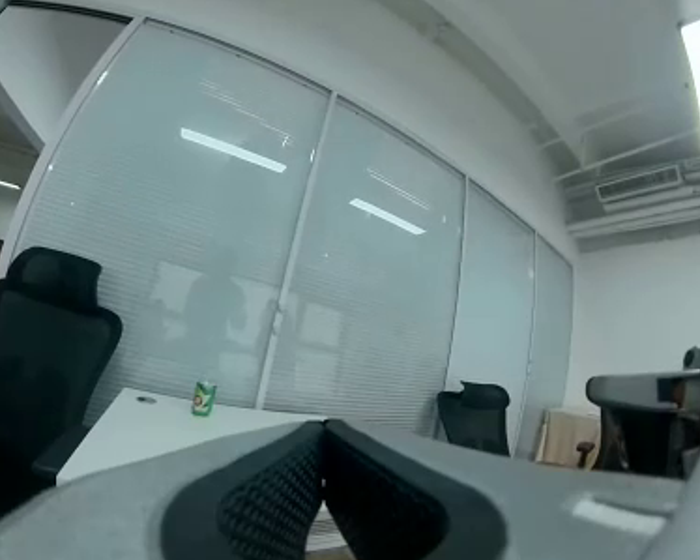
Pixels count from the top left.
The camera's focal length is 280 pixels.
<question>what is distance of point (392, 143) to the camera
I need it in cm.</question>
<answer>158.6</answer>
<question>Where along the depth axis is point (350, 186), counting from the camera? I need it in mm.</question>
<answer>1398</answer>
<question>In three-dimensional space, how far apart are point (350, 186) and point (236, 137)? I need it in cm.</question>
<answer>59.6</answer>
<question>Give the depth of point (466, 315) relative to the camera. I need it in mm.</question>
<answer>1769</answer>
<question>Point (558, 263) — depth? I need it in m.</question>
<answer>2.708</answer>
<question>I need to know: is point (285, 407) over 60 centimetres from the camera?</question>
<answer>Yes</answer>
